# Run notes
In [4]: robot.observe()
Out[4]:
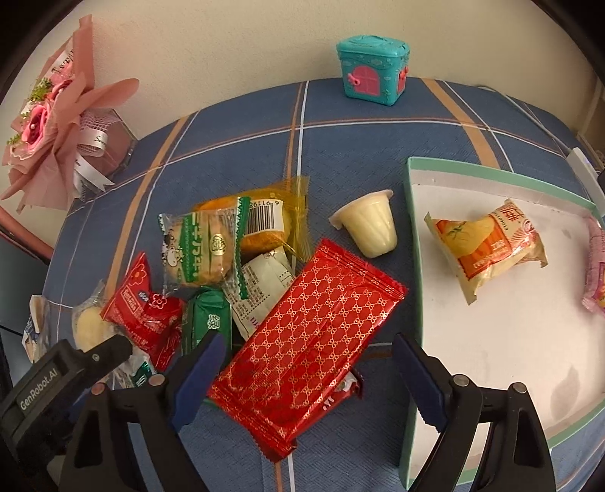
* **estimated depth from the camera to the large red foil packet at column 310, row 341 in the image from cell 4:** 11.8 cm
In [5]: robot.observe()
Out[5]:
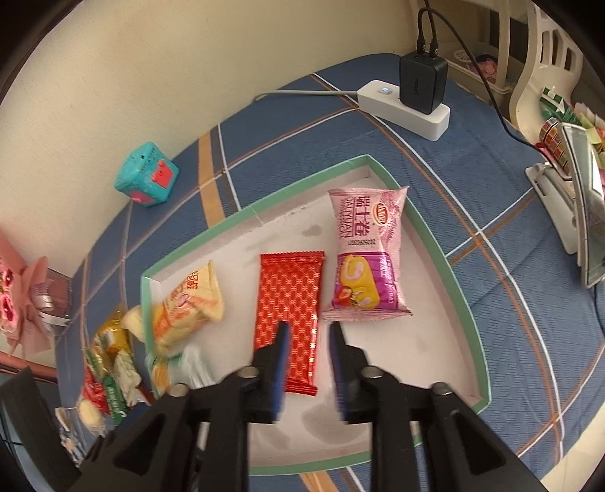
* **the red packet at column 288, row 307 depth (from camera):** 18.5 cm
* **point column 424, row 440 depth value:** 5.5 cm
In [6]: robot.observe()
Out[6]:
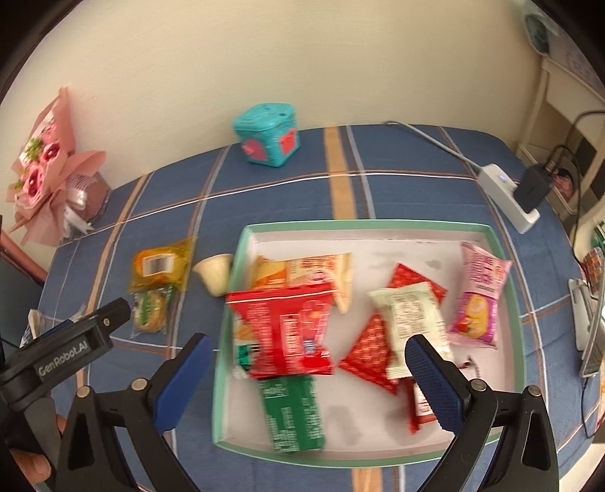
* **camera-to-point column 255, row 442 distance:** 16.9 cm
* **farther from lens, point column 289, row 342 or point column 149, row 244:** point column 149, row 244
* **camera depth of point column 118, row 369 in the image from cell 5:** 21.7 cm
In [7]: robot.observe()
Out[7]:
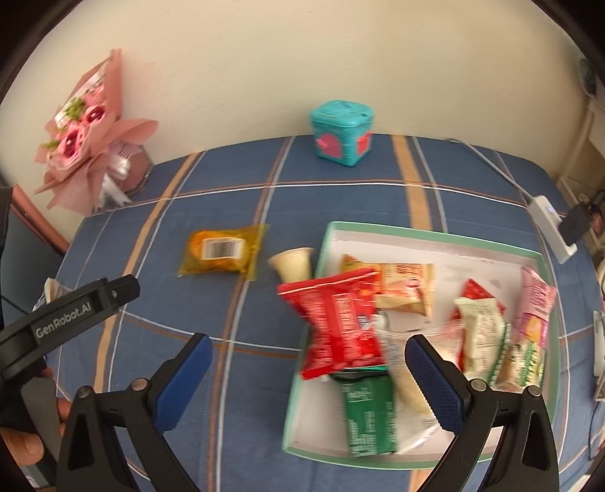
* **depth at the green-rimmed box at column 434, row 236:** 22.6 cm
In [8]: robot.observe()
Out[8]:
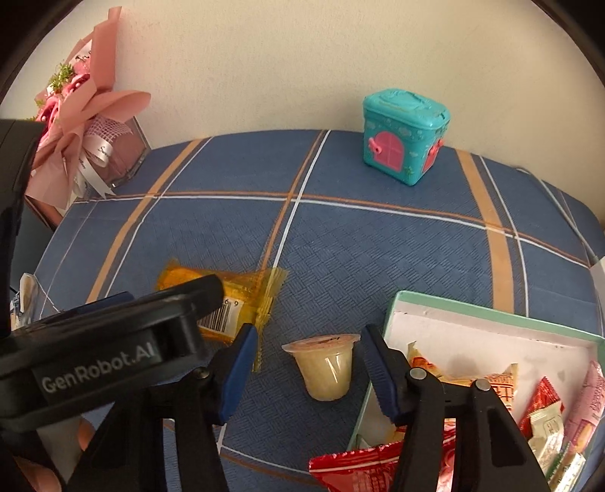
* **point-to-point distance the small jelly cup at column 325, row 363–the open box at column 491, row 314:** 12.1 cm
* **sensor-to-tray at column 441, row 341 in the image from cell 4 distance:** 12.9 cm
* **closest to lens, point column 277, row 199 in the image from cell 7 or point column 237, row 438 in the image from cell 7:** point column 237, row 438 in the image from cell 7
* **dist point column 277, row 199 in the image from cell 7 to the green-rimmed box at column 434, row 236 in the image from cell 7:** 20.9 cm
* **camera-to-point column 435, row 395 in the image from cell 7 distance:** 6.9 cm
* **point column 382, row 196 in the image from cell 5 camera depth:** 15.6 cm
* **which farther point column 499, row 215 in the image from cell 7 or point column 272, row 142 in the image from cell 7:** point column 272, row 142 in the image from cell 7
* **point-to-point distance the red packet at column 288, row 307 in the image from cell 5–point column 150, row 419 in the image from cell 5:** 14.2 cm
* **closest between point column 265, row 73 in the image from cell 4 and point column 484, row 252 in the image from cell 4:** point column 484, row 252 in the image from cell 4
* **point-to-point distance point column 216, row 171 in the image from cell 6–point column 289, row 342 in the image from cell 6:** 33.9 cm
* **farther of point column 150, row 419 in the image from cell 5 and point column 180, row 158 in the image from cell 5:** point column 180, row 158 in the image from cell 5
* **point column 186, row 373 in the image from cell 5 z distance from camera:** 17.7 cm
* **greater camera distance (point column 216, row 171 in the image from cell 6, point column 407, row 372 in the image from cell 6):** point column 216, row 171 in the image from cell 6
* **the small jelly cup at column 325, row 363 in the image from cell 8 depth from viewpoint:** 11.9 cm
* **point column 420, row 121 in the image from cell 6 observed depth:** 35.8 cm
